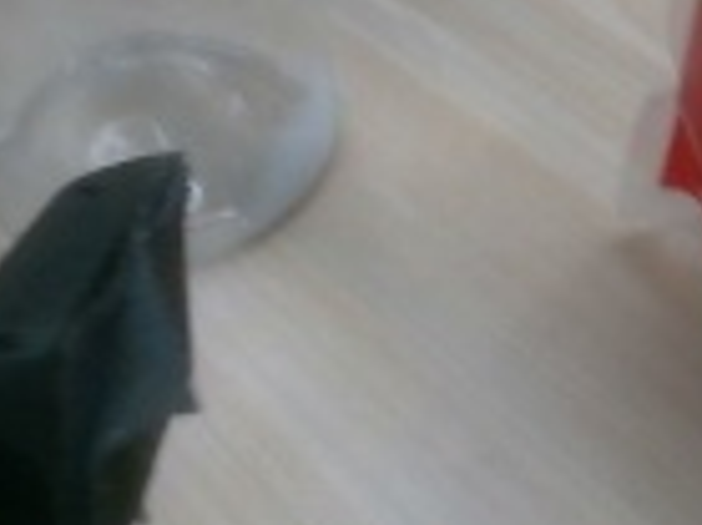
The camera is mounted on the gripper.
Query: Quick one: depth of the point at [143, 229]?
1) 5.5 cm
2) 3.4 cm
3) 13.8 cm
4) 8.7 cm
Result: 4
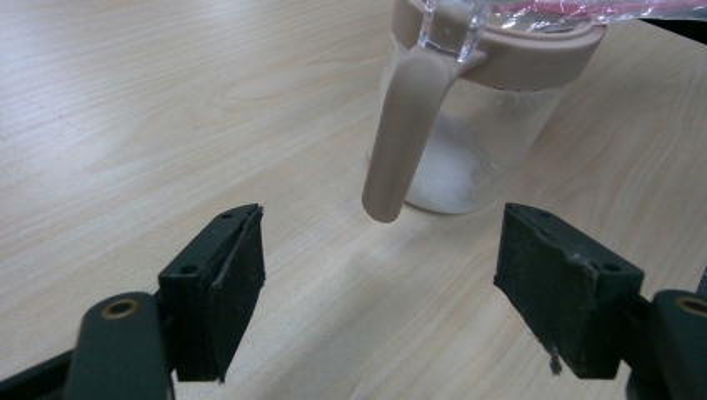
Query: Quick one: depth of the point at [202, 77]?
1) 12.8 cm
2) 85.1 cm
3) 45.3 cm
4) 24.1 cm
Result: 4
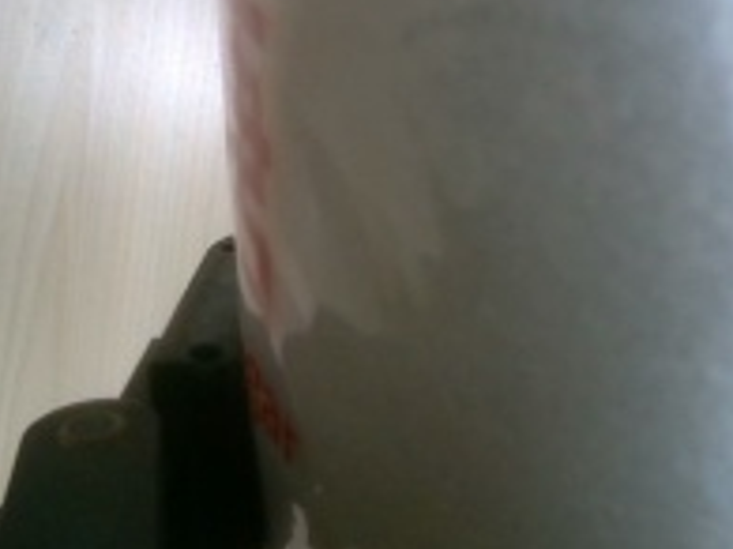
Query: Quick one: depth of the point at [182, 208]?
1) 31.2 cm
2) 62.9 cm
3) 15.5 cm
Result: 1
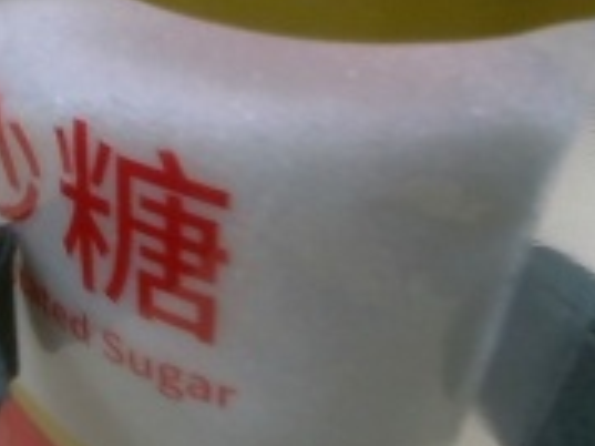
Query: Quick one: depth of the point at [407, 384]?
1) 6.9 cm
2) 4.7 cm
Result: 1
